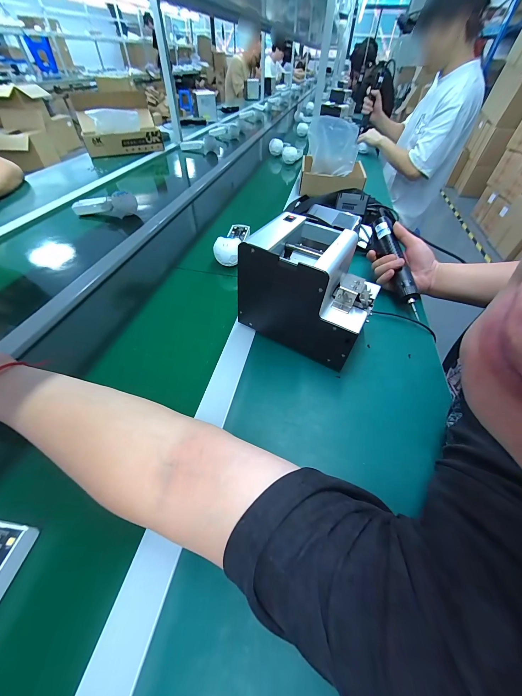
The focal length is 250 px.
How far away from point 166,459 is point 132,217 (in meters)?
0.80

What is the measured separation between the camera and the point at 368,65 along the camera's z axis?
6.252 ft

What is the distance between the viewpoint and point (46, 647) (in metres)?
0.31

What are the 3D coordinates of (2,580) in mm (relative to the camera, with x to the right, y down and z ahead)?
(-217, 194, 214)

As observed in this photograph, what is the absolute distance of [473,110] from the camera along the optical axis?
37.80 inches

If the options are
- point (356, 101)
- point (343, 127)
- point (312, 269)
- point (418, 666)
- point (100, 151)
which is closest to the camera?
point (418, 666)

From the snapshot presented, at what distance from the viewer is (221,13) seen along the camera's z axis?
59.86 inches

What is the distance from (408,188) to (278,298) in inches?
50.61

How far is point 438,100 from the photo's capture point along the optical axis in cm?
98.7

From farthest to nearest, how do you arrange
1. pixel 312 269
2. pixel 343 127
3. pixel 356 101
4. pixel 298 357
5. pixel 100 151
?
pixel 356 101 → pixel 100 151 → pixel 343 127 → pixel 298 357 → pixel 312 269

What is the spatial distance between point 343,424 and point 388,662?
213 mm

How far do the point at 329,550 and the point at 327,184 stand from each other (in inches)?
36.32

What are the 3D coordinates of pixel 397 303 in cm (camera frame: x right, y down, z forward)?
(26.3, -8.5, 49.1)

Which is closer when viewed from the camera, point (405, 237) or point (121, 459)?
point (121, 459)

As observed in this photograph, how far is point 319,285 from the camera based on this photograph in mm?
301

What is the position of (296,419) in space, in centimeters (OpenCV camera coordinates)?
(4.6, 9.2, 32.8)

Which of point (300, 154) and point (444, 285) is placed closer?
point (444, 285)

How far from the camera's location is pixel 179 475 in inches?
8.31

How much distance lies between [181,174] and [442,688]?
166.5 centimetres

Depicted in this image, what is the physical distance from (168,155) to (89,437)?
146.8cm

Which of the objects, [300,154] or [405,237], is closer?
[405,237]

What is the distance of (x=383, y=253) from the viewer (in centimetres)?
51.7

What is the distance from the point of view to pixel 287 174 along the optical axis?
3.655 ft
